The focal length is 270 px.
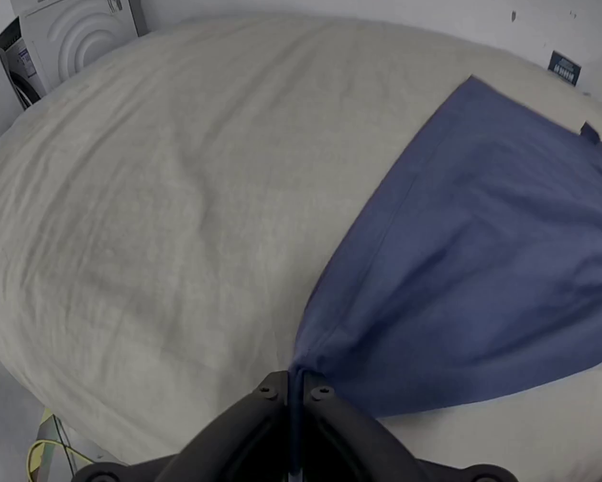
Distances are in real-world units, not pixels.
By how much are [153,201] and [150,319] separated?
9.3cm

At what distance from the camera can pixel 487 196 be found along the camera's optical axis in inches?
6.87

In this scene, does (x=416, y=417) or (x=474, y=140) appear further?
(x=474, y=140)

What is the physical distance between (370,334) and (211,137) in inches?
8.10

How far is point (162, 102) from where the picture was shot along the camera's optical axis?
0.926 feet

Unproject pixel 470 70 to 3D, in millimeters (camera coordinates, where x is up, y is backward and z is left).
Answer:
(316, -371, -310)

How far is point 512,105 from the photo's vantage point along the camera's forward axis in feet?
0.936

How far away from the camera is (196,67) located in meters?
0.353

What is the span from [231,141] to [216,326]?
0.159 meters

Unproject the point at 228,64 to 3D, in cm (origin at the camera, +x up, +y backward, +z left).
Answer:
(26.5, -34.3, 10.7)

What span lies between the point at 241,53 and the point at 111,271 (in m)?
0.405

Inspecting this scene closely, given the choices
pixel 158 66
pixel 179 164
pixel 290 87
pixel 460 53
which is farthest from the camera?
pixel 460 53

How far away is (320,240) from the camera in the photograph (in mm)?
157

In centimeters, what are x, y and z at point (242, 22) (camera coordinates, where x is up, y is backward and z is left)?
(67.2, -64.6, 17.5)

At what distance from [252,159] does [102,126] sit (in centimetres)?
23.7

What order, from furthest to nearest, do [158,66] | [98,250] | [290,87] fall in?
[158,66], [290,87], [98,250]

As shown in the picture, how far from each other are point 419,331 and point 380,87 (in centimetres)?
28.3

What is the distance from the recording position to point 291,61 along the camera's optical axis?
336 mm

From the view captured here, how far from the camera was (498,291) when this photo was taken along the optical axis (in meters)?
0.131

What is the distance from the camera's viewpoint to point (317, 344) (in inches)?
4.65

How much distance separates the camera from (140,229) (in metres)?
0.165

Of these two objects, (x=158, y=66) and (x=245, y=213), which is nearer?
(x=245, y=213)

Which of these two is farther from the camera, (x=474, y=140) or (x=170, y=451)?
(x=474, y=140)
